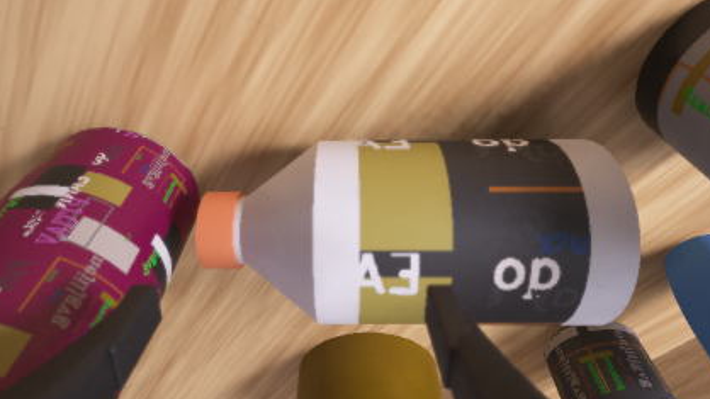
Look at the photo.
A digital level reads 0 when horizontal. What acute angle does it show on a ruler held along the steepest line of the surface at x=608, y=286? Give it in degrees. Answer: approx. 13 degrees
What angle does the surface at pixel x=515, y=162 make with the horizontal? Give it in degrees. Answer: approx. 83 degrees
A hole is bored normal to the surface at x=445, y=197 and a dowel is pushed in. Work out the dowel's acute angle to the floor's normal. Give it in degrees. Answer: approx. 59 degrees
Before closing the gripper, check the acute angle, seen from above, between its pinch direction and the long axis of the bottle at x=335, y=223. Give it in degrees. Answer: approx. 1 degree
